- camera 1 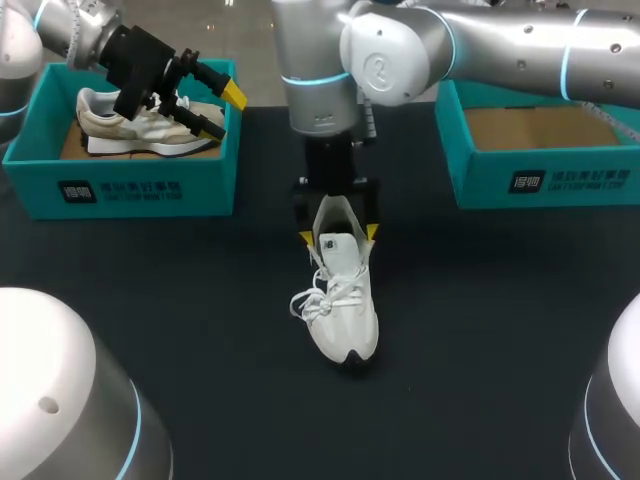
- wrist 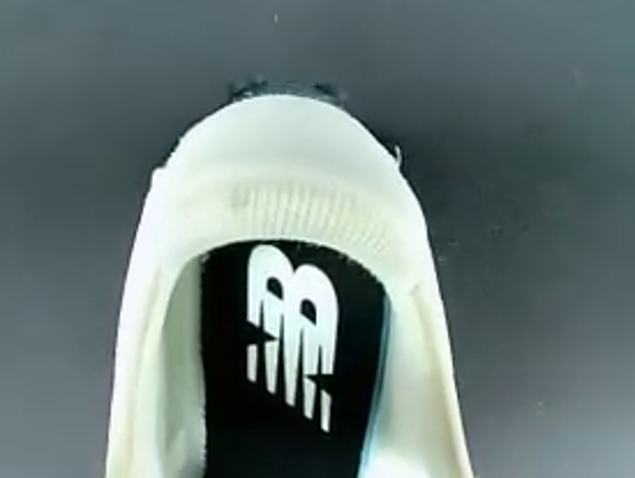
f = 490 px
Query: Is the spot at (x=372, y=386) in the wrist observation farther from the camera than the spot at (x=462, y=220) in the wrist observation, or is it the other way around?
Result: the spot at (x=462, y=220) in the wrist observation
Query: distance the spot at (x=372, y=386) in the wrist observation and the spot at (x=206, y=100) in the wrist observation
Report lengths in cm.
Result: 12.0 cm
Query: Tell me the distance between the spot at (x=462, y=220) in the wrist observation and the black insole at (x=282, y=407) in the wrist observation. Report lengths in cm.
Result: 10.4 cm
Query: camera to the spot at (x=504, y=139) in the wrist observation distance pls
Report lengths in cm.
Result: 19.3 cm
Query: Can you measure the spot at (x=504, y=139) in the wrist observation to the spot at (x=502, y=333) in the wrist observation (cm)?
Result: 8.4 cm
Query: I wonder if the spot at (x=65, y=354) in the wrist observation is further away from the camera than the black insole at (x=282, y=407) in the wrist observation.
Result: yes
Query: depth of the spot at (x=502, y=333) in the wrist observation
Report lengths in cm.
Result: 19.8 cm
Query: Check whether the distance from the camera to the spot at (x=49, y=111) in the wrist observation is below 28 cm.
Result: yes
